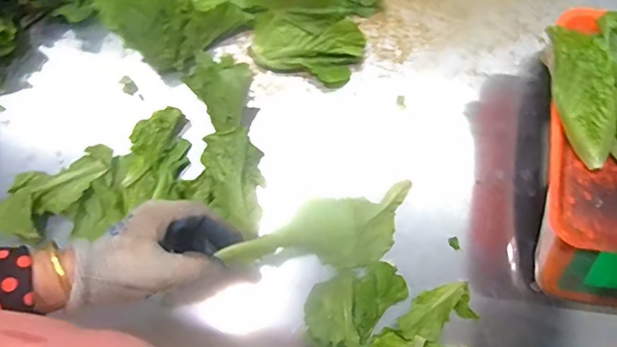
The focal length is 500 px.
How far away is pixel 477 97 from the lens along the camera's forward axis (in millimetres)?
594

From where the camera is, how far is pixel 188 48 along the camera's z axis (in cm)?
58.8

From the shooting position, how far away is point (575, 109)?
44.4 cm

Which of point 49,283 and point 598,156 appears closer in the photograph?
point 49,283

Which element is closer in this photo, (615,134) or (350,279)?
(615,134)

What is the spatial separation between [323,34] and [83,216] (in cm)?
33.8

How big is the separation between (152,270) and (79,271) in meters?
0.052

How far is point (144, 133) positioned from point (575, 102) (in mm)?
447

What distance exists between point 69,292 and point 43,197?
0.204 meters

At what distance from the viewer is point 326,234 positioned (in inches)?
18.49

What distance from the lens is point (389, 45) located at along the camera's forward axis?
608 mm

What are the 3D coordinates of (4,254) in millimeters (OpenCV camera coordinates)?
(-225, 60, 389)

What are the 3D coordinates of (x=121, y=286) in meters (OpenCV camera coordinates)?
(-0.144, 0.088, 0.399)

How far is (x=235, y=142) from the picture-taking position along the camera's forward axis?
543mm

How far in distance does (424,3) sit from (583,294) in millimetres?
383

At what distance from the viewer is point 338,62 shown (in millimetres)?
591

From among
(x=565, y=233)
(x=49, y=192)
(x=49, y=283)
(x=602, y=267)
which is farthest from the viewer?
(x=49, y=192)

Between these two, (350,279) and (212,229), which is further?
(350,279)

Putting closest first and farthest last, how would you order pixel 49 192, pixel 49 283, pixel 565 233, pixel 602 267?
pixel 49 283
pixel 565 233
pixel 602 267
pixel 49 192

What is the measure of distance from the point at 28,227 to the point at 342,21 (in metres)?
0.417

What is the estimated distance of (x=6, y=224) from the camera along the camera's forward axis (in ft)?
1.838

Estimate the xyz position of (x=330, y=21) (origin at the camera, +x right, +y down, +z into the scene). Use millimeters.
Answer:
(26, -173, 569)

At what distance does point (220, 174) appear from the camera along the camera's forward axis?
548 mm
